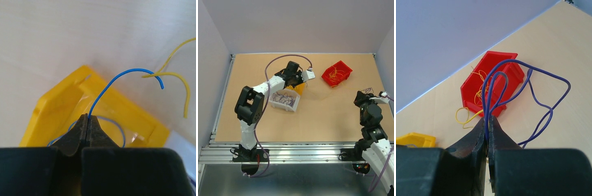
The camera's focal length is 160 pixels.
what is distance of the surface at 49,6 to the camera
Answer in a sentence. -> It's 9.0 inches away.
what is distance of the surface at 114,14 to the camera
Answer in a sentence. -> It's 7.8 inches away.
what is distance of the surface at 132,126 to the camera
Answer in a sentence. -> It's 6.6 inches away.
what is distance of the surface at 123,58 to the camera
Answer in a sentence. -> It's 8.0 inches away.
